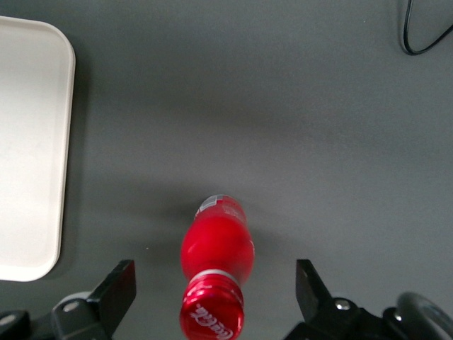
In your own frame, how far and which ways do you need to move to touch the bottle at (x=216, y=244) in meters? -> You'd move 0.002 m to the right, 0.009 m up and 0.006 m forward.
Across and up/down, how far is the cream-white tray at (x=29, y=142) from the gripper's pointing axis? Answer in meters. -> To center the cream-white tray at (x=29, y=142) on the tool axis, the gripper moves 0.197 m to the left and 0.066 m up.
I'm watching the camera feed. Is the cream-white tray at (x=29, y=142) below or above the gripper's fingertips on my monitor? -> The cream-white tray at (x=29, y=142) appears above the gripper's fingertips in the image.
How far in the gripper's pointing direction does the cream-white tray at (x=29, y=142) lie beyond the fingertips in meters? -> 0.131 m.
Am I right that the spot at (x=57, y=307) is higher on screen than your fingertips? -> No.
